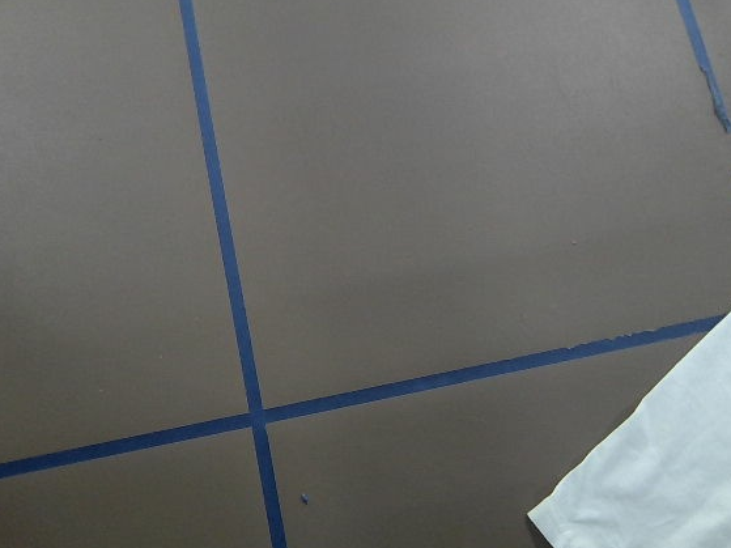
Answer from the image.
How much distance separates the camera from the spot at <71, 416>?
423 mm
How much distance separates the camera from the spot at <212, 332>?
439 mm
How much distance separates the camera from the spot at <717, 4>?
510 mm
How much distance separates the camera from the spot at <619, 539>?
424 mm
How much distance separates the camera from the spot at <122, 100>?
469 mm
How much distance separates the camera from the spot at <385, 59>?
486 mm
